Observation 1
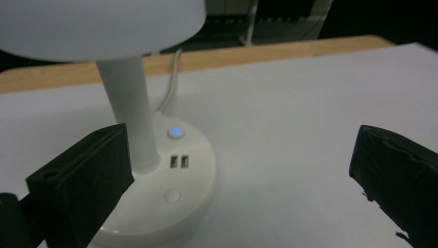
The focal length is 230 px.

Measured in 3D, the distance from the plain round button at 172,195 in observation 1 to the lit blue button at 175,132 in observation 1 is 2.4 in.
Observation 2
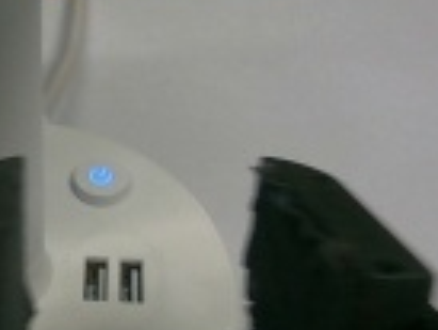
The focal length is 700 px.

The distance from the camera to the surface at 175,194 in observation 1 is 6.5 in.
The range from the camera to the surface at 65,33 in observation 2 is 11.4 in.
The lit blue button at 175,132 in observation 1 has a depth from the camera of 8.1 in.
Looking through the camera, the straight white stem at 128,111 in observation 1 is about 5.3 in away.
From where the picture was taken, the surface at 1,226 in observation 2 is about 3.3 in away.
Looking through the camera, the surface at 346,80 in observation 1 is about 14.2 in away.
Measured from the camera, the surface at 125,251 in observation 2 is 6.9 in away.
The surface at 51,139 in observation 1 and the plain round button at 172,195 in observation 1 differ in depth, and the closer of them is the plain round button at 172,195 in observation 1.
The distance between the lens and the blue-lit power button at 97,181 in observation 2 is 7.4 in.
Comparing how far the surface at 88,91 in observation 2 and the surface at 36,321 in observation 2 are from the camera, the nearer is the surface at 36,321 in observation 2.
